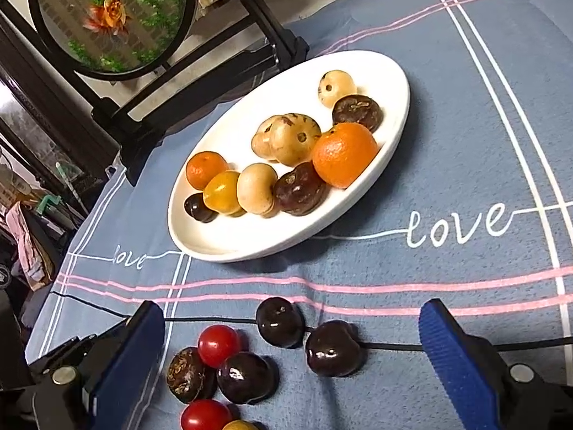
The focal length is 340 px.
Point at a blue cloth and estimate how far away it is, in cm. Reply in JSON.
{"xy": [569, 128], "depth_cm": 15.5}
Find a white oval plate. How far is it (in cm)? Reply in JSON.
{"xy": [223, 240], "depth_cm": 29.1}
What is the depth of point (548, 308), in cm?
12.1
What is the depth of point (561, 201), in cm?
14.1
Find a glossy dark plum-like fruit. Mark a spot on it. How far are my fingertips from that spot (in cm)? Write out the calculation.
Where the fingertips would meet: pixel (297, 304), depth ≈ 12.9 cm
Glossy dark plum-like fruit: pixel (278, 317), depth ≈ 19.1 cm
Ahead = object depth − fingertip depth = 19.1 − 12.9 = 6.2 cm
Right of the fingertips ≈ -1.1 cm
Down from the fingertips ≈ 2.6 cm
Straight-line distance = √(ahead² + right² + down²) = √(6.2² + (-1.1)² + 2.6²) = 6.8 cm
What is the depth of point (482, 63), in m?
0.230
